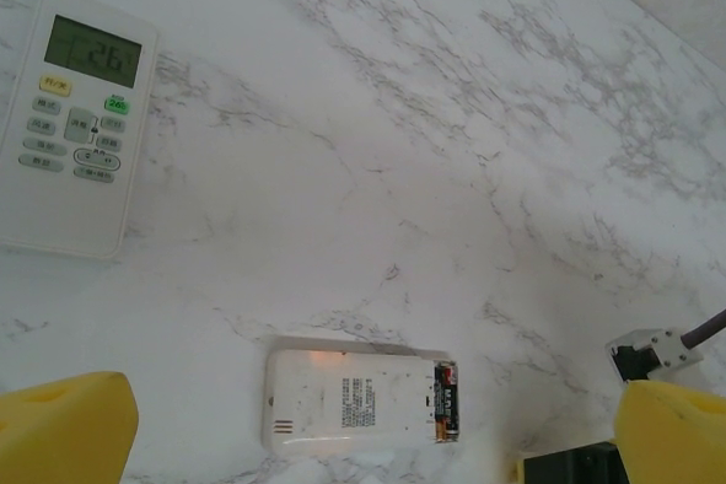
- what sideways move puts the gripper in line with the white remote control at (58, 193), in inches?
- Left: 6 in
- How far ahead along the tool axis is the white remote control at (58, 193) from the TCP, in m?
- 0.13 m
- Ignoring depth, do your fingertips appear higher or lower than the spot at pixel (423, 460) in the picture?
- Higher
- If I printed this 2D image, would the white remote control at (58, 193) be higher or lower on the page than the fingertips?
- Higher
